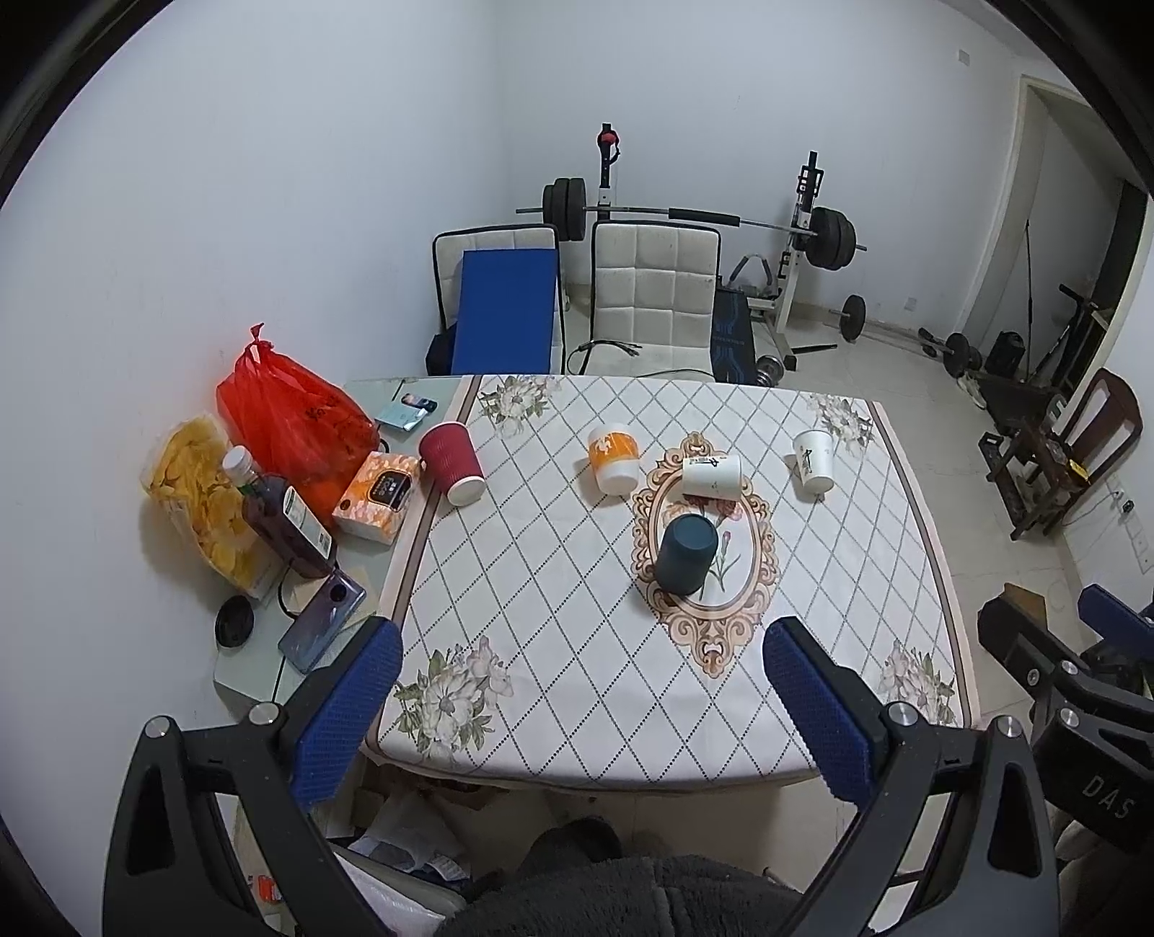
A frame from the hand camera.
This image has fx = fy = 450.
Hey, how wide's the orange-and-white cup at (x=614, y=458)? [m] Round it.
I'd put it at 0.07m.
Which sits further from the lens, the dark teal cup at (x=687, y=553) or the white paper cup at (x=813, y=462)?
The white paper cup is further.
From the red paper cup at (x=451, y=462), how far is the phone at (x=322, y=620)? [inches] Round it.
I'd say 12in.
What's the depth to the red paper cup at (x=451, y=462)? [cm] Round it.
About 64cm from the camera.
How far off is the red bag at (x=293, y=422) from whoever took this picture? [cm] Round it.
It's 57cm away.
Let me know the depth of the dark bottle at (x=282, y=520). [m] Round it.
Roughly 0.49m.
